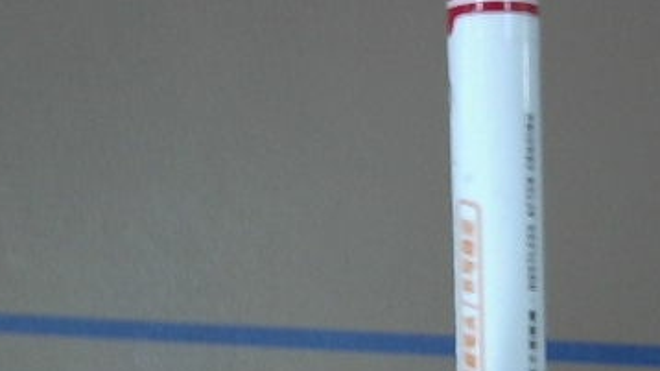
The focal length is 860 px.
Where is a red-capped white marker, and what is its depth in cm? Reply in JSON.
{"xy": [493, 37], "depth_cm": 12.4}
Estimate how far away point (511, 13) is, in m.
0.12
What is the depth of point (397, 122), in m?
0.34
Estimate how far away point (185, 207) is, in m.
0.36
